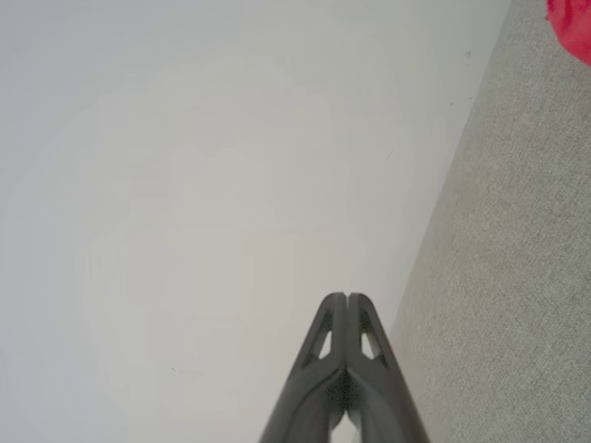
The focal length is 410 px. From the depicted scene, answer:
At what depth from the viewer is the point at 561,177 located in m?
0.20

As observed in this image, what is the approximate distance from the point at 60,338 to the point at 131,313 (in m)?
0.13

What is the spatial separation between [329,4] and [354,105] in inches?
5.09

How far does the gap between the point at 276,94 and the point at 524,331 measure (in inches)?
17.85

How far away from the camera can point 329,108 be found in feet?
1.89

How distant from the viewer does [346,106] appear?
0.57 meters

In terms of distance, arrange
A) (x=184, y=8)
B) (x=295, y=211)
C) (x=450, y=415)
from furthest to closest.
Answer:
(x=295, y=211), (x=184, y=8), (x=450, y=415)

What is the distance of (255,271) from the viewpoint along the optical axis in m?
0.67

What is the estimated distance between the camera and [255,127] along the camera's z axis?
58.7 cm

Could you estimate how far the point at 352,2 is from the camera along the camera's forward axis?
0.52 metres

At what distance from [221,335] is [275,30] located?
1.539ft

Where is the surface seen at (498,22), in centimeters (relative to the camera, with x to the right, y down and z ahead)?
(26.4, -25.9, 51.6)

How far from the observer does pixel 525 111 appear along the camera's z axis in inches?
9.95

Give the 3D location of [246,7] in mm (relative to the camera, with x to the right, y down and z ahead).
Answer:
(-59, -262, 522)

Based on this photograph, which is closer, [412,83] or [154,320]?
[412,83]

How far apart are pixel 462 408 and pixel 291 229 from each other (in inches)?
16.49

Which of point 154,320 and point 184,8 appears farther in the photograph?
point 154,320

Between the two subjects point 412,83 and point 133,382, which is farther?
point 133,382

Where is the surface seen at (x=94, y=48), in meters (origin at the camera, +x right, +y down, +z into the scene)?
(-0.245, -0.211, 0.535)

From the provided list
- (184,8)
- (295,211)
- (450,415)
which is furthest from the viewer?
(295,211)

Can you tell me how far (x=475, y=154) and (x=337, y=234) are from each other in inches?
13.29

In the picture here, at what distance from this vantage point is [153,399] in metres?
0.74

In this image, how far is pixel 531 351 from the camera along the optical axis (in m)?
0.20
